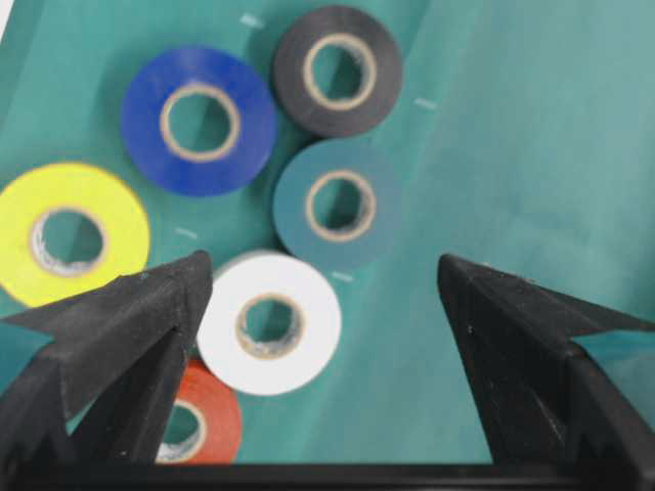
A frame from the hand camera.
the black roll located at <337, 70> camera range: 35.5 centimetres
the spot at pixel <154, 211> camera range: 34.9 centimetres
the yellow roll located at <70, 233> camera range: 33.8 centimetres
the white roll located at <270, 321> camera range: 37.1 centimetres
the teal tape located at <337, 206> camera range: 36.7 centimetres
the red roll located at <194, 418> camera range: 37.1 centimetres
